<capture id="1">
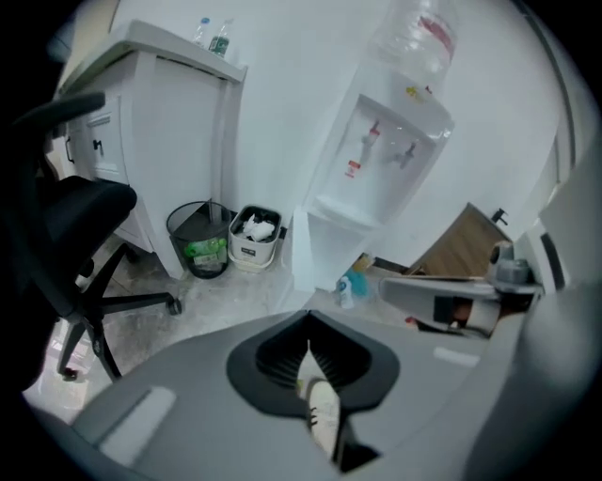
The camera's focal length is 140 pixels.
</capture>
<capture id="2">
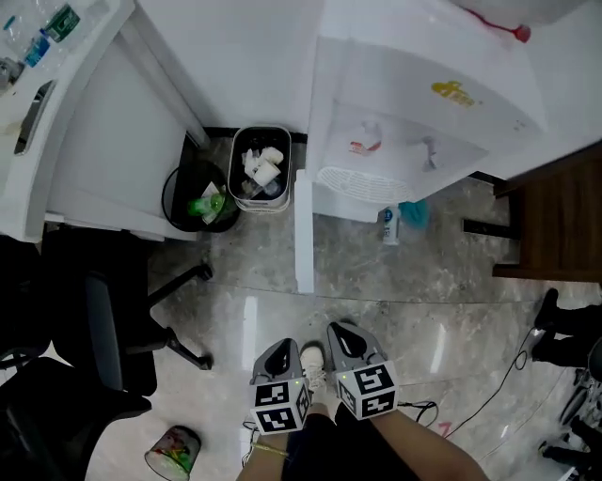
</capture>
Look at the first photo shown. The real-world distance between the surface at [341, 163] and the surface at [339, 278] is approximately 482 mm.
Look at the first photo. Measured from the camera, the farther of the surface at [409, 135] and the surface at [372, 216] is the surface at [372, 216].
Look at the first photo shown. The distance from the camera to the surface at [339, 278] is 630 mm.
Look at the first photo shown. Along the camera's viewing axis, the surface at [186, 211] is 480 mm out.
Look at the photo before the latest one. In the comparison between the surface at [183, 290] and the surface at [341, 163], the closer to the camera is the surface at [341, 163].
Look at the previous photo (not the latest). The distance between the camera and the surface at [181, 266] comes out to 505 mm.
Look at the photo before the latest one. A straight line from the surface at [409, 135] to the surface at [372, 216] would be 256 mm long.
